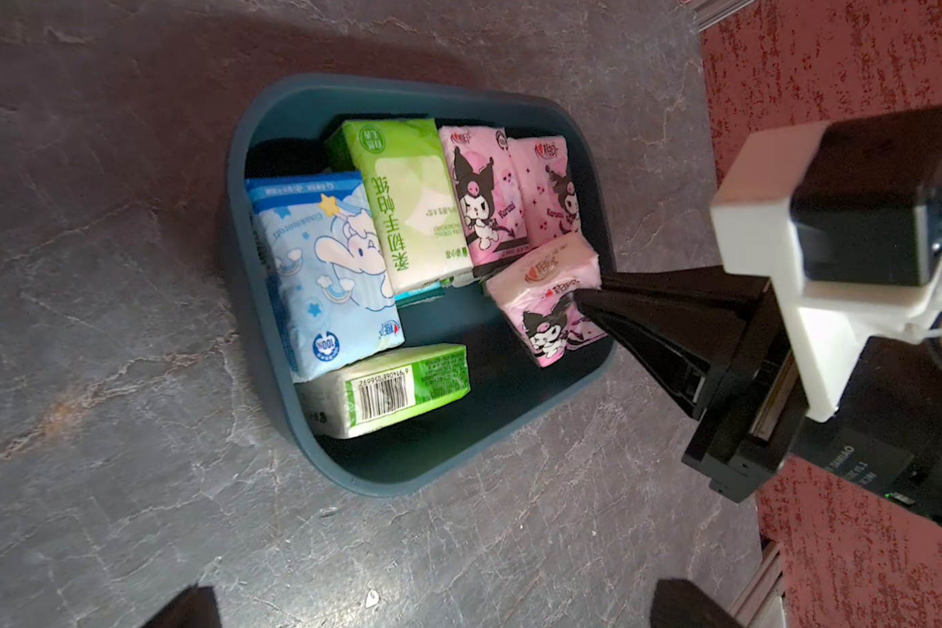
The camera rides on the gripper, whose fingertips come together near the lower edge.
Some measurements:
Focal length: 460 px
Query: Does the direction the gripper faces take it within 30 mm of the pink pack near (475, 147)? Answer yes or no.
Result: No
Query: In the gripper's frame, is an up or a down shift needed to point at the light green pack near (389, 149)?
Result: Up
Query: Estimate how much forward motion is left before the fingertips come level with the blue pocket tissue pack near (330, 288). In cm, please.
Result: 10.8 cm
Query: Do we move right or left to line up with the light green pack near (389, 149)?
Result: Left
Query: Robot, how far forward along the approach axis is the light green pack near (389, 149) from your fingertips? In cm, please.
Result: 16.3 cm
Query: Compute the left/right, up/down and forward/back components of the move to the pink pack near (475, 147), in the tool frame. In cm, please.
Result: 2.1 cm to the right, 6.7 cm up and 19.8 cm forward
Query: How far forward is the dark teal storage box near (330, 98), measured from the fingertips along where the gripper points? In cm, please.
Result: 15.2 cm
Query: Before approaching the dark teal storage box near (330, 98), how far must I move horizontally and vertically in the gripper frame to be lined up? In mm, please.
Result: 44 mm to the left and 88 mm up
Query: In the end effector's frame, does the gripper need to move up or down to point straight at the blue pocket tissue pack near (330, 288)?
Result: Up
